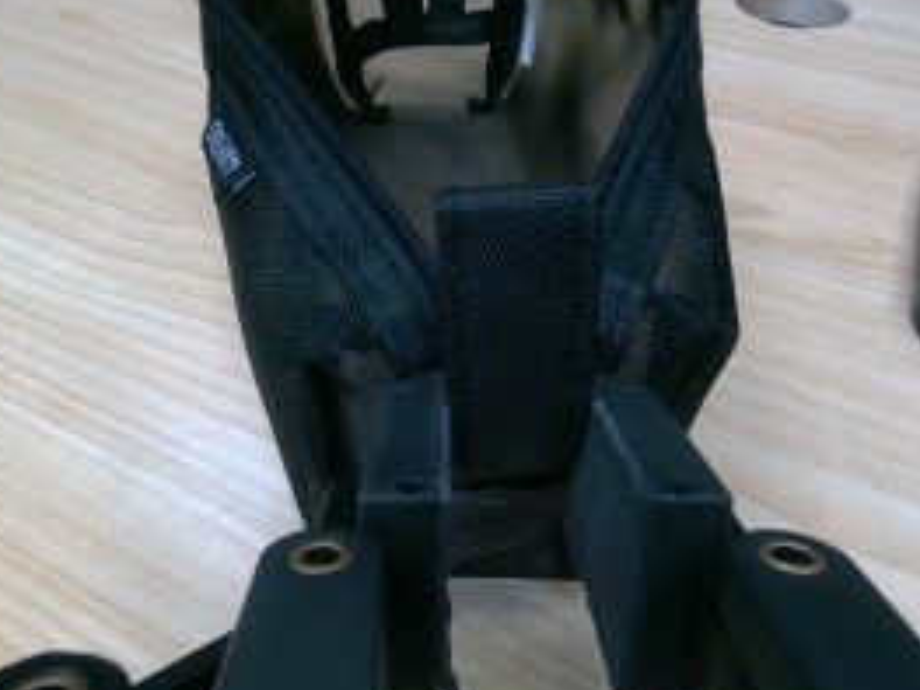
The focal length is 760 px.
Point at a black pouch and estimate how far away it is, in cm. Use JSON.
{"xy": [477, 218], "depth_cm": 8.2}
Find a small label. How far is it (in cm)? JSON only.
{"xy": [232, 173], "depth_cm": 10.0}
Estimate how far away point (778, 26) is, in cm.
32.7
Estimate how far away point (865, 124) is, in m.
0.27
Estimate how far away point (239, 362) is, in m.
0.20
